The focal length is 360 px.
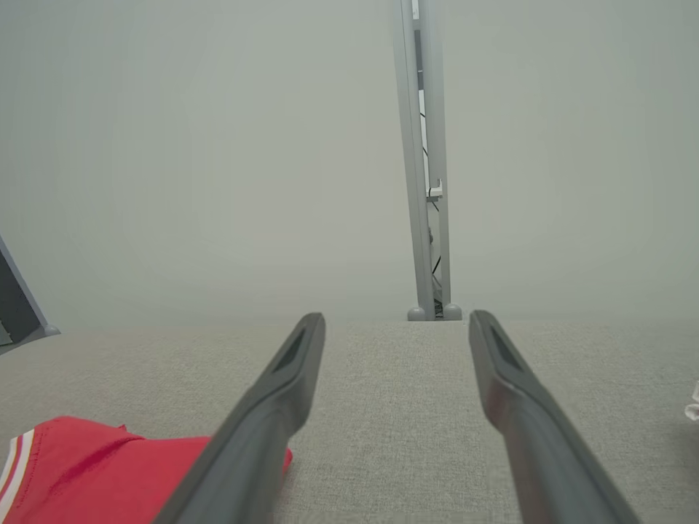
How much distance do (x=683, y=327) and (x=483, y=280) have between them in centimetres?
37.2

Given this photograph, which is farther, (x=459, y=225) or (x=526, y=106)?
(x=459, y=225)

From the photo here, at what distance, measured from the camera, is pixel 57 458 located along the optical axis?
0.888ft

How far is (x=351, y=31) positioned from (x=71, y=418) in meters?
0.639

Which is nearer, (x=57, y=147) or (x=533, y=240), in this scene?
(x=533, y=240)

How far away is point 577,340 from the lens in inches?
14.36

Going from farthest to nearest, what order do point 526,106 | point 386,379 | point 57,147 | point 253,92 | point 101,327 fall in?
point 101,327 > point 57,147 > point 253,92 > point 526,106 > point 386,379

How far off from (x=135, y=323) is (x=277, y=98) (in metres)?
0.655

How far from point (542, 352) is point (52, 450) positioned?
1.421 feet

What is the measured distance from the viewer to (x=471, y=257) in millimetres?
702

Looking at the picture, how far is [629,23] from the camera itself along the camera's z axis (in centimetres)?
50.9

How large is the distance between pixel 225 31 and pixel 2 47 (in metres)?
0.453

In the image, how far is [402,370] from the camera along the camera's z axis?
14.01 inches

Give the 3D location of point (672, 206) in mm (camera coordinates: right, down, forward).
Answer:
(564, -101, 564)

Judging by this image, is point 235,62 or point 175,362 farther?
point 235,62

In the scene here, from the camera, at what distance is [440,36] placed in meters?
0.595

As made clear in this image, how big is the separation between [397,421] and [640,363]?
24.8 cm

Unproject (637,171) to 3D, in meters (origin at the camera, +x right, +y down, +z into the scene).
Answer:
(0.491, -0.158, 0.565)

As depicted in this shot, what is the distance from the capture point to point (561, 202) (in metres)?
0.618

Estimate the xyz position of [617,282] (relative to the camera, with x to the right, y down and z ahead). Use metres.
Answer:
(0.519, 0.038, 0.633)

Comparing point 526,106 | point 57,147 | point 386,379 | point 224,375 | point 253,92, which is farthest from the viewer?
point 57,147

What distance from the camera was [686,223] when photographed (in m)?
0.565

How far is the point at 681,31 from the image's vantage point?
1.609ft
